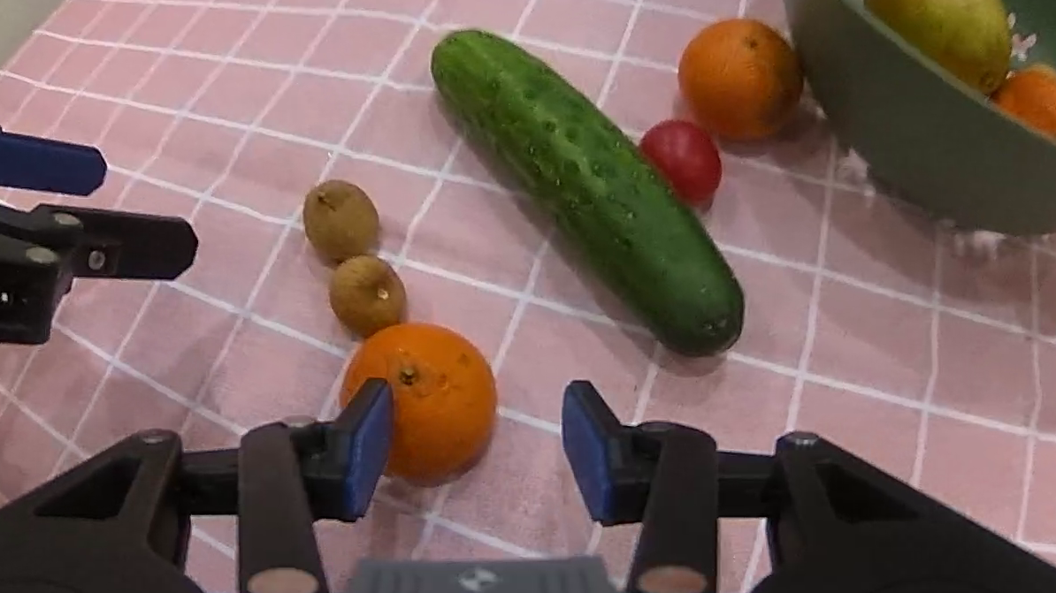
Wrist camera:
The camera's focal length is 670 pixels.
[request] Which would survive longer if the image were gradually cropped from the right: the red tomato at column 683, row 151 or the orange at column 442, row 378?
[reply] The orange
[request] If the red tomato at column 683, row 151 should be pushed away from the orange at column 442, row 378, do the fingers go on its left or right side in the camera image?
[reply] Left
